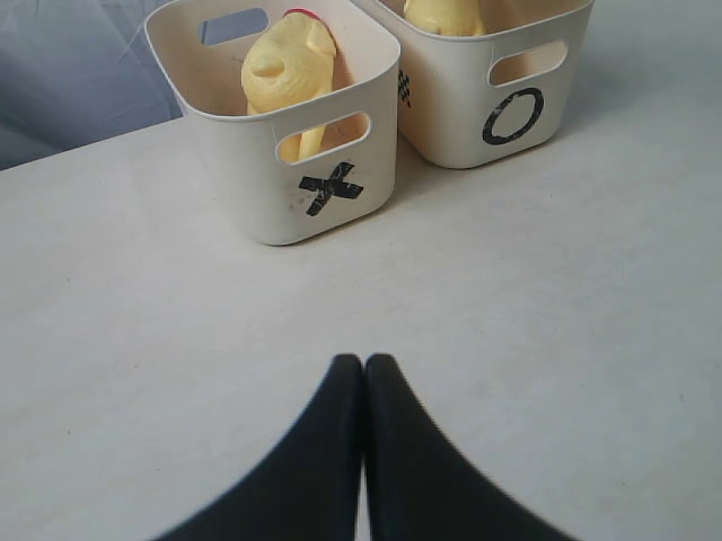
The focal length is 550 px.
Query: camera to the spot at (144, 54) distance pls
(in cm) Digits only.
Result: 75.4
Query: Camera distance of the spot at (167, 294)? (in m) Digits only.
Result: 0.471
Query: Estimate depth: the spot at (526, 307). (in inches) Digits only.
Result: 17.1
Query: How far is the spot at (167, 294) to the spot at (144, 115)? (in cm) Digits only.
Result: 44.7
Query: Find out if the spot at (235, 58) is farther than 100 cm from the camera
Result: Nope.
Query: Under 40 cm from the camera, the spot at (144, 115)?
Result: Nope.
